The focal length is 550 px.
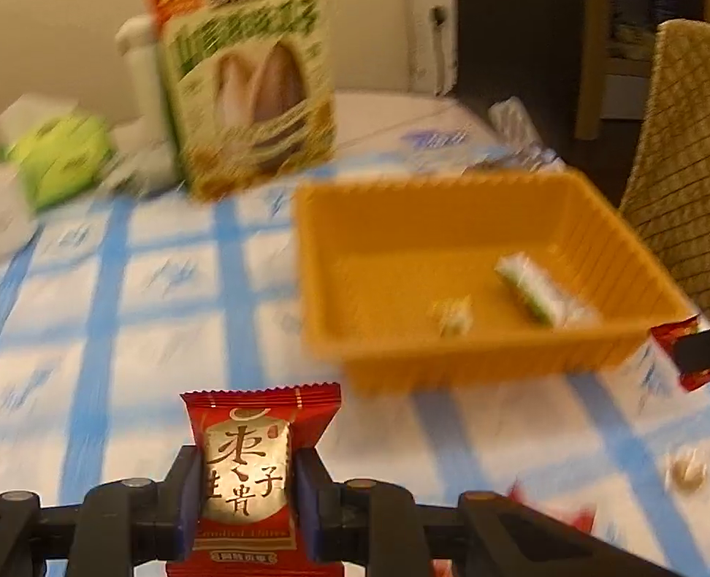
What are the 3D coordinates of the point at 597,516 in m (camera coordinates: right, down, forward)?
(0.152, 0.131, 0.285)

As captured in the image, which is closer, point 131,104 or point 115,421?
point 115,421

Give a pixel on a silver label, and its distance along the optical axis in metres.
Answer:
(249,449), 0.136 metres

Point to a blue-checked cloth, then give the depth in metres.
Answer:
(149,332), 0.416 metres

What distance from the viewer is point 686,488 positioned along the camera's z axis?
0.294 m

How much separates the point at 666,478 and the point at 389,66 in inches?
45.99

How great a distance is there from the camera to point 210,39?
48.2 centimetres

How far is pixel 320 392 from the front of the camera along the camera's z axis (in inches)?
6.10

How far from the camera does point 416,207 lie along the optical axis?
47.8 centimetres

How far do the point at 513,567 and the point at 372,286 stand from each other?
1.285ft

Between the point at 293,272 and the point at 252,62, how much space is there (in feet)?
0.761

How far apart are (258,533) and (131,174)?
553 millimetres

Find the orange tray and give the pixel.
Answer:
[339, 332]

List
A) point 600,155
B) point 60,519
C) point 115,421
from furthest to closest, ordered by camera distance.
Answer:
point 600,155, point 115,421, point 60,519

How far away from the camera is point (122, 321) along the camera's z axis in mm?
425

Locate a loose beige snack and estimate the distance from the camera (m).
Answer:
(689, 475), 0.294 m

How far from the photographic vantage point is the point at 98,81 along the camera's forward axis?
1.128 meters

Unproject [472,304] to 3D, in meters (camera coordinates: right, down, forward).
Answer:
(0.096, 0.012, 0.438)

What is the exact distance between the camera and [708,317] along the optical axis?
799 mm

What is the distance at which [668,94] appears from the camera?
2.605 feet

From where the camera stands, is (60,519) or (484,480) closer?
(60,519)
